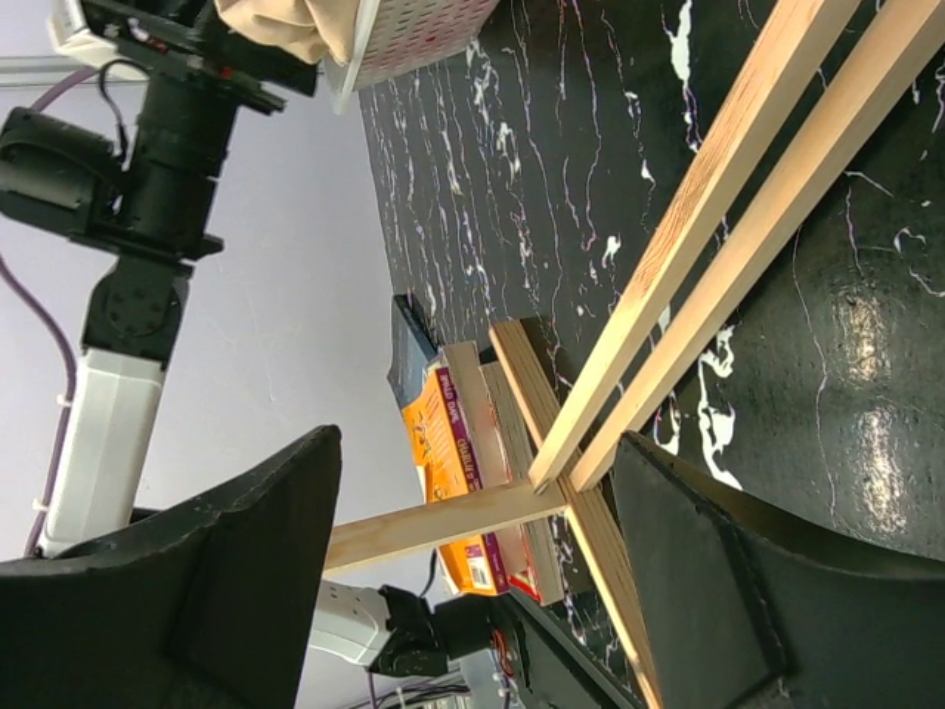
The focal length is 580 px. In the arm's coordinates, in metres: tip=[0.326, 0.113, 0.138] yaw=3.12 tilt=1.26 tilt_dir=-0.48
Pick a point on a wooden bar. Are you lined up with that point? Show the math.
Wooden bar: at (802, 30)
Going straight down, the gripper lands at: (840, 362)
Error right in the picture ≈ 0.004 m
Error up in the picture ≈ 0.093 m
Picture right, in the arm's axes = (cos(yaw), sin(yaw)) = (cos(3.12), sin(3.12)) = (-1.000, 0.022)
Picture up, in the arm's axes = (-sin(yaw), cos(yaw)) = (-0.022, -1.000)
Move = error right * picture right + error up * picture up = 0.004 * (-1.000, 0.022) + 0.093 * (-0.022, -1.000) = (-0.006, -0.093) m
New position = tip + move = (0.326, 0.113) + (-0.006, -0.093) = (0.320, 0.020) m
Length of the move = sqrt((-0.006)^2 + (-0.093)^2) = 0.093 m
Lined up (within 0.02 m)? 0.093 >= 0.02, so no
